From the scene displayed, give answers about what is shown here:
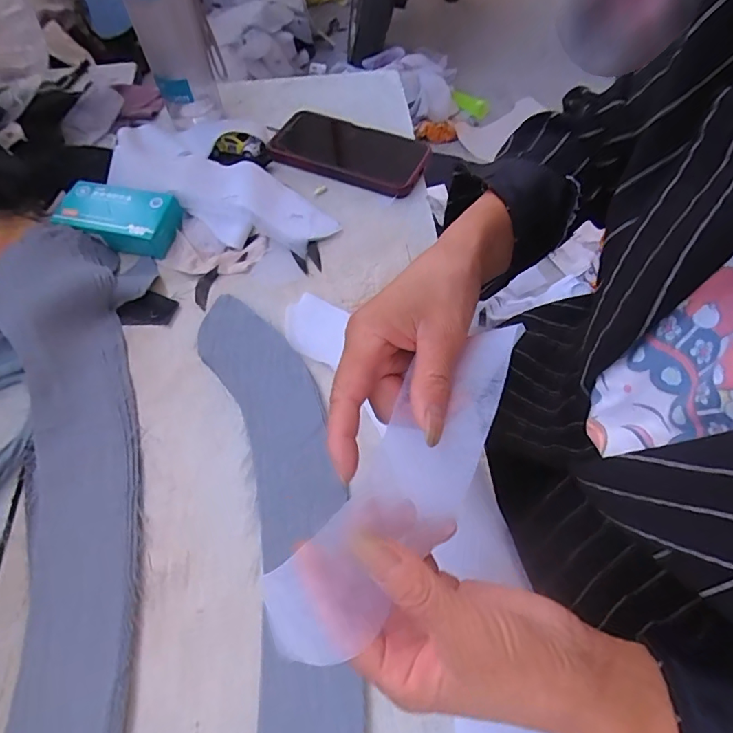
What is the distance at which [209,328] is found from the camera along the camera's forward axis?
41.8 cm

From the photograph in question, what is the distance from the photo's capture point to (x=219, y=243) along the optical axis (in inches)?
18.25

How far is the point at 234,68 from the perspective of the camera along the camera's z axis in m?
1.18

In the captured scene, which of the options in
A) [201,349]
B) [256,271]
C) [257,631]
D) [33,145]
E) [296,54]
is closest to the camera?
[257,631]

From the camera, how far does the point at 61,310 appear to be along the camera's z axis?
1.339 feet

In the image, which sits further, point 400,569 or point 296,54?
point 296,54

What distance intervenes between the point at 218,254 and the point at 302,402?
18.1cm

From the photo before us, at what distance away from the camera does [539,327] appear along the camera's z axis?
0.52 m

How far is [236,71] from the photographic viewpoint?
1.18 m

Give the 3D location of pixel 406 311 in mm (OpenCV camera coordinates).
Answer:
(21, -28, 253)

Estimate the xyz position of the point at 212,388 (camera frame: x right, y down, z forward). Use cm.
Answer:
(-12.4, 1.8, 39.6)

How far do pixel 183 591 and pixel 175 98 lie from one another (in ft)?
1.62

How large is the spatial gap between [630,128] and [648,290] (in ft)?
0.46

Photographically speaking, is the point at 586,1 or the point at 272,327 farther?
the point at 586,1

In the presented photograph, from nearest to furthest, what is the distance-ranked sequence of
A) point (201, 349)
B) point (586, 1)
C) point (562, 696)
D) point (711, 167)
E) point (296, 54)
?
1. point (562, 696)
2. point (711, 167)
3. point (201, 349)
4. point (296, 54)
5. point (586, 1)

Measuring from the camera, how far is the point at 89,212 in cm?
45.2

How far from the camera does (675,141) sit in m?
0.25

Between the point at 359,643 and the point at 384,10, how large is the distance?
1.38 meters

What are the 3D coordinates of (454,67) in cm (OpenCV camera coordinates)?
(24.0, -81.2, 133.7)

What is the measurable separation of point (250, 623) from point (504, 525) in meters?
0.17

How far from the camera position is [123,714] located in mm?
279

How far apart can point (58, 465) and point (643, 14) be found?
224.8 centimetres

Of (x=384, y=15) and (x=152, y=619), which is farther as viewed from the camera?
(x=384, y=15)
